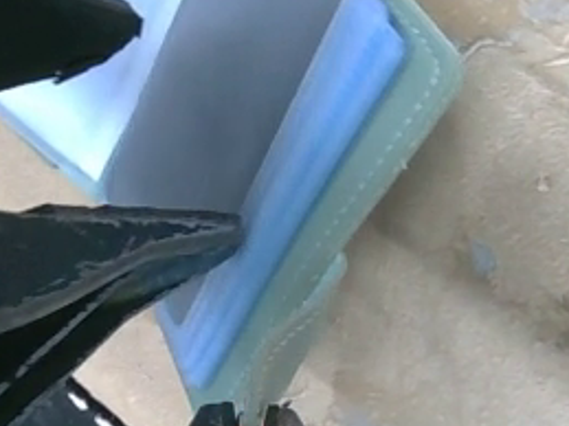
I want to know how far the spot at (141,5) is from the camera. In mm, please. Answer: 218 mm
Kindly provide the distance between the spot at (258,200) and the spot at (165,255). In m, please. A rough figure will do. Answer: 0.03 m
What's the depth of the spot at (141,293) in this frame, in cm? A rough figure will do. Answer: 16 cm
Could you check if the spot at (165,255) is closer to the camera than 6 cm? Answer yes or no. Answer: no
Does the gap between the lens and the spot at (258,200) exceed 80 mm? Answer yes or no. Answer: yes
